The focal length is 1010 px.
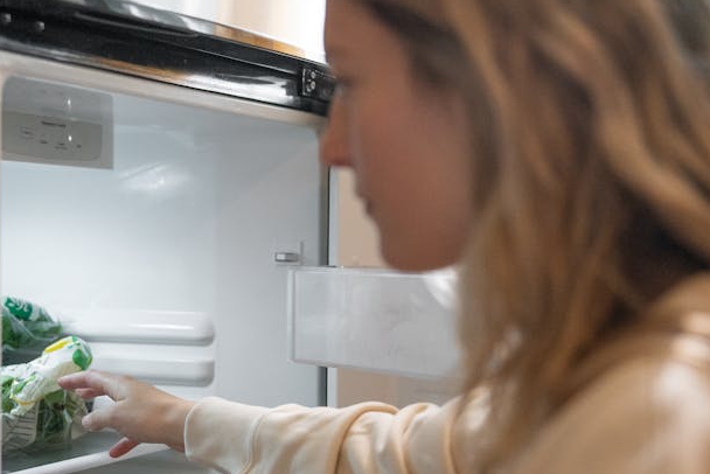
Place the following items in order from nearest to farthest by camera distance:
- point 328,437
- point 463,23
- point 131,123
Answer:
point 463,23
point 328,437
point 131,123

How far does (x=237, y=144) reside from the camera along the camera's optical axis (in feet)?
4.69

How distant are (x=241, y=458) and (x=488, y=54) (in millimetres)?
604

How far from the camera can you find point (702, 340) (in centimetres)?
45

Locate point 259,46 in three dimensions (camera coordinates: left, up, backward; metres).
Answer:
(0.10, 0.20, -1.08)

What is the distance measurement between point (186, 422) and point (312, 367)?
379 millimetres

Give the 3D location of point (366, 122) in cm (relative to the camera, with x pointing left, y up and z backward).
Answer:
(-1, 7, -60)

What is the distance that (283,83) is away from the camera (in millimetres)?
1211

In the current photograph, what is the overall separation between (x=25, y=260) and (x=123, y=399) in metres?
0.56

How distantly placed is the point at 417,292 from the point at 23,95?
48 centimetres

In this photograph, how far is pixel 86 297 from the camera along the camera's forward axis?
59.5 inches

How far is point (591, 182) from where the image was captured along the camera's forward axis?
509 millimetres

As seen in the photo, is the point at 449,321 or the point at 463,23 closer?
the point at 463,23

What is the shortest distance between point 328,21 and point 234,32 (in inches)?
17.0

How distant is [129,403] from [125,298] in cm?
48

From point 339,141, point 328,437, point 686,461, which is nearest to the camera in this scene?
point 686,461

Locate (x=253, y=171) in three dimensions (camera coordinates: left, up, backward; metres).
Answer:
(0.14, 0.09, -1.42)

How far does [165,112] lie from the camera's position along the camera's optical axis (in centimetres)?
125

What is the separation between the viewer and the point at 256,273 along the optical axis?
1.43 m

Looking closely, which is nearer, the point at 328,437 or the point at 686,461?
the point at 686,461

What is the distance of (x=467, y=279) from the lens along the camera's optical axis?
21.7 inches

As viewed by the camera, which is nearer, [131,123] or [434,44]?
[434,44]

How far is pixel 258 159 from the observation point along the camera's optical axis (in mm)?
1412
